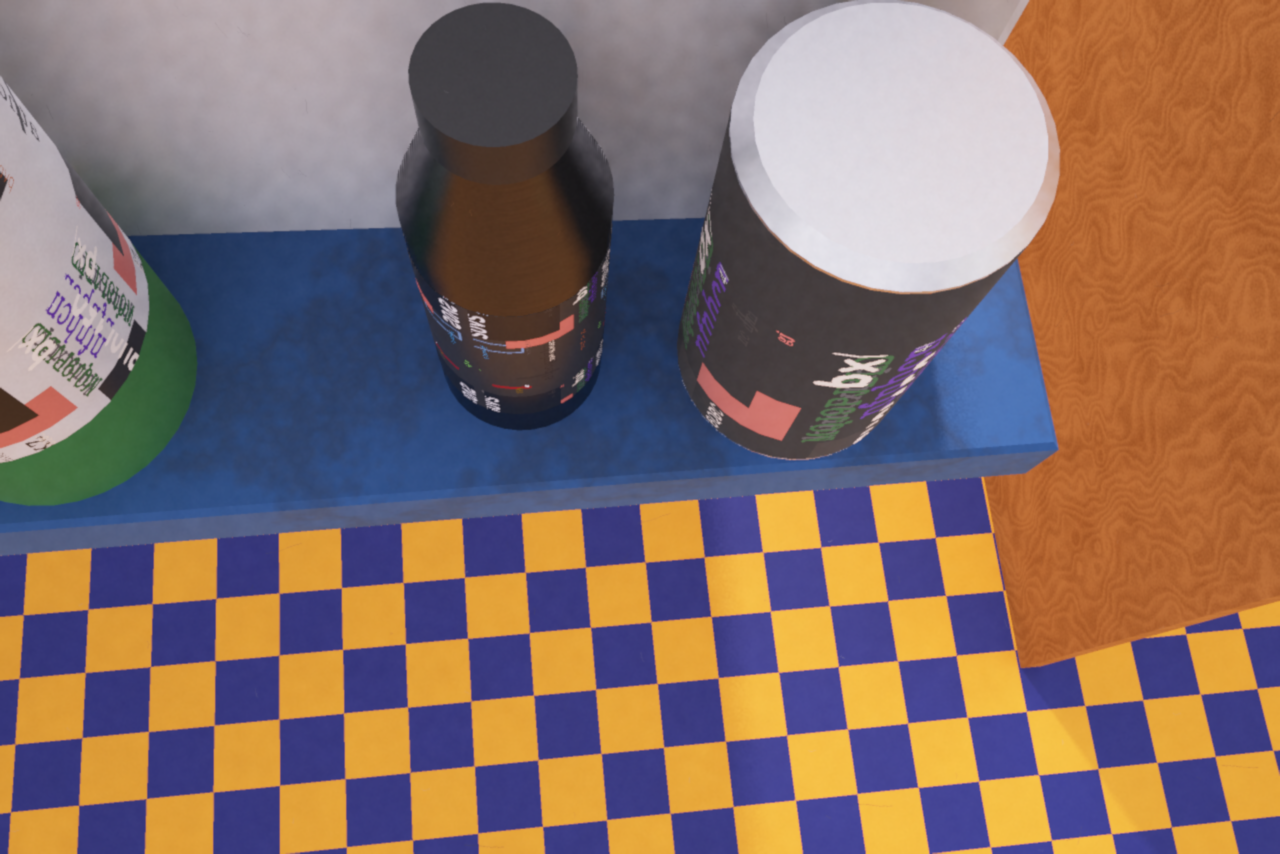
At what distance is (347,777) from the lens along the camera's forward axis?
101.0 centimetres

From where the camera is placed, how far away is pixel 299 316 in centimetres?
33.3

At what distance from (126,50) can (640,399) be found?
157 mm

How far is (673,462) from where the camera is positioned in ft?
1.072

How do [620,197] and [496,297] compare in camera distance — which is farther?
[620,197]

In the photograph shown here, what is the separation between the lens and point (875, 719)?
1053 mm

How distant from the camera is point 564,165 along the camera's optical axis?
0.220 meters

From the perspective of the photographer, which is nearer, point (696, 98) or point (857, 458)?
point (696, 98)

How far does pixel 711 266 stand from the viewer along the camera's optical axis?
0.261 meters

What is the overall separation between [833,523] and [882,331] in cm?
89.1

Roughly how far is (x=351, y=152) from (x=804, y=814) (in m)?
0.863

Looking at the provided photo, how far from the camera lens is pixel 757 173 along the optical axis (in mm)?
219

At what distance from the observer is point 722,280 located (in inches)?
10.09

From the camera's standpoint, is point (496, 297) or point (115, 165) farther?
point (115, 165)

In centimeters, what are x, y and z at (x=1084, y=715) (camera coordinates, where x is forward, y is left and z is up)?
(106.6, -41.3, -26.8)

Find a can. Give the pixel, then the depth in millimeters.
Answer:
(857,219), 216 millimeters

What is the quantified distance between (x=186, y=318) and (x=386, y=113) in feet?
0.300

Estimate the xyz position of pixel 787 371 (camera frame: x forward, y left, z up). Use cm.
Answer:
(26.5, -3.4, 1.3)
